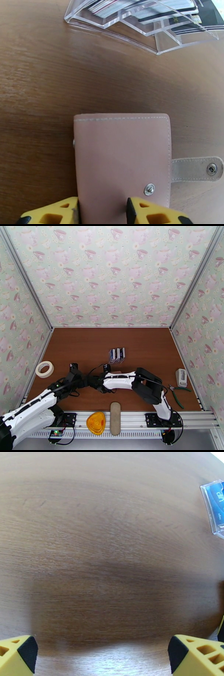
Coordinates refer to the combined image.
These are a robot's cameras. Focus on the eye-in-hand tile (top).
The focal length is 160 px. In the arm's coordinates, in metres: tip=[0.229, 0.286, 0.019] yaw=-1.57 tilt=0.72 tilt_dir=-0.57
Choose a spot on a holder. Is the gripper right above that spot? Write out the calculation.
Holder: pixel (123, 155)
Spot straight below the gripper: (113, 199)
Gap right in the picture ≈ 0.003 m
Gap up in the picture ≈ 0.030 m
Picture right, in the arm's axes = (cos(yaw), sin(yaw)) = (cos(-1.57), sin(-1.57)) = (0.001, -1.000)
Picture up, in the arm's axes = (-sin(yaw), cos(yaw)) = (1.000, 0.001)
Move = gap right * picture right + gap up * picture up = 0.003 * (0.001, -1.000) + 0.030 * (1.000, 0.001) = (0.030, -0.003) m
Target = tip + move = (0.229, 0.286) + (0.030, -0.003) = (0.259, 0.283) m
Length of the move = sqrt(0.030^2 + (-0.003)^2) = 0.030 m
Lined up (within 0.02 m)? 0.030 >= 0.02, so no
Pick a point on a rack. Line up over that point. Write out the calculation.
Rack: pixel (137, 39)
Spot straight below the gripper: (113, 199)
Gap right in the picture ≈ 0.035 m
Gap up in the picture ≈ 0.132 m
Picture right, in the arm's axes = (cos(yaw), sin(yaw)) = (cos(-1.57), sin(-1.57)) = (0.001, -1.000)
Picture up, in the arm's axes = (-sin(yaw), cos(yaw)) = (1.000, 0.001)
Move = gap right * picture right + gap up * picture up = 0.035 * (0.001, -1.000) + 0.132 * (1.000, 0.001) = (0.132, -0.035) m
Target = tip + move = (0.229, 0.286) + (0.132, -0.035) = (0.361, 0.251) m
Length of the move = sqrt(0.132^2 + (-0.035)^2) = 0.137 m
Lined up already (within 0.02 m)? 0.137 >= 0.02, so no
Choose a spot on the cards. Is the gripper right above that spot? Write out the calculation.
Cards: pixel (171, 11)
Spot straight below the gripper: (113, 199)
Gap right in the picture ≈ 0.033 m
Gap up in the picture ≈ 0.131 m
Picture right, in the arm's axes = (cos(yaw), sin(yaw)) = (cos(-1.57), sin(-1.57)) = (0.001, -1.000)
Picture up, in the arm's axes = (-sin(yaw), cos(yaw)) = (1.000, 0.001)
Move = gap right * picture right + gap up * picture up = 0.033 * (0.001, -1.000) + 0.131 * (1.000, 0.001) = (0.131, -0.033) m
Target = tip + move = (0.229, 0.286) + (0.131, -0.033) = (0.360, 0.253) m
Length of the move = sqrt(0.131^2 + (-0.033)^2) = 0.135 m
Lined up (within 0.02 m)? 0.135 >= 0.02, so no
